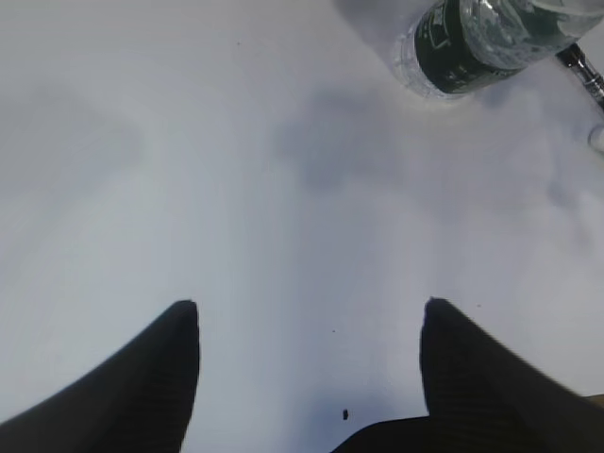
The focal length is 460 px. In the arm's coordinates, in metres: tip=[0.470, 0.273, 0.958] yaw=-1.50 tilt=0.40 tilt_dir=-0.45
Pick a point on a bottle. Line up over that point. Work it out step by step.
Bottle: at (468, 44)
Going straight down, the gripper lands at: (247, 254)
Error right in the picture ≈ 0.109 m
Error up in the picture ≈ 0.117 m
Picture right, in the arm's axes = (cos(yaw), sin(yaw)) = (cos(-1.50), sin(-1.50)) = (0.071, -0.997)
Picture up, in the arm's axes = (-sin(yaw), cos(yaw)) = (0.997, 0.071)
Move = error right * picture right + error up * picture up = 0.109 * (0.071, -0.997) + 0.117 * (0.997, 0.071) = (0.124, -0.100) m
Target = tip + move = (0.470, 0.273) + (0.124, -0.100) = (0.594, 0.173) m
Length of the move = sqrt(0.124^2 + (-0.100)^2) = 0.159 m
Lined up already (within 0.02 m)? 0.159 >= 0.02, so no
